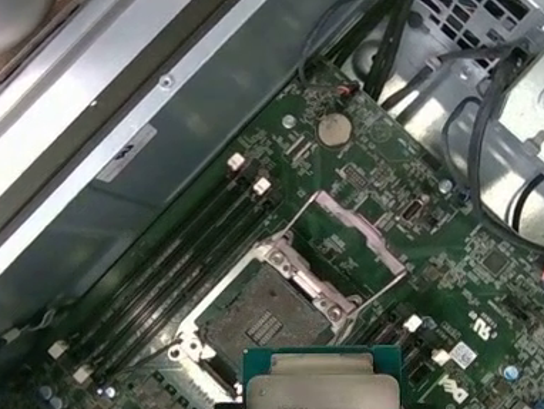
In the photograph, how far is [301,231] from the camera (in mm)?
335

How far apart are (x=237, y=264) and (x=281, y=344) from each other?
0.174ft

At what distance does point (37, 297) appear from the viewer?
294 mm

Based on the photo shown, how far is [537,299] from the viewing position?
32.5 cm

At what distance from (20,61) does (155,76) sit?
224 mm

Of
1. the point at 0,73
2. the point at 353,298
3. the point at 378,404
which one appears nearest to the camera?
the point at 378,404

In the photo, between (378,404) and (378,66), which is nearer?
(378,404)

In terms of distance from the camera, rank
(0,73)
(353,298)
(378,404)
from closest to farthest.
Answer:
(378,404)
(353,298)
(0,73)

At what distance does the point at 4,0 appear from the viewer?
0.337 m

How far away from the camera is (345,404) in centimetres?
15.5

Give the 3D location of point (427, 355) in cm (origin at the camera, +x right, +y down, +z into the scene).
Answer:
(8.9, 8.6, 31.9)

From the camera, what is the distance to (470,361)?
32.3 cm

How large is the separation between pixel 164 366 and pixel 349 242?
130 millimetres

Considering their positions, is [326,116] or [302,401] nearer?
[302,401]

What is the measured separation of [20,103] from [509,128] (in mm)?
298

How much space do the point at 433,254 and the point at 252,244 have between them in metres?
0.107

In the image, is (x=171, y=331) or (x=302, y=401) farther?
(x=171, y=331)

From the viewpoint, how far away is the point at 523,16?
0.894ft

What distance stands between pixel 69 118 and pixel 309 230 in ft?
0.565

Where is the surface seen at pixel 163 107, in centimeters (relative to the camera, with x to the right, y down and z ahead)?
(-3.7, -3.3, 19.4)

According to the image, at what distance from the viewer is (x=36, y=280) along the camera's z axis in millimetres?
272

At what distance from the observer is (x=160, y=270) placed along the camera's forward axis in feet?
1.096

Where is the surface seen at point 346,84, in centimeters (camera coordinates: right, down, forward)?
(4.4, -6.9, 32.7)
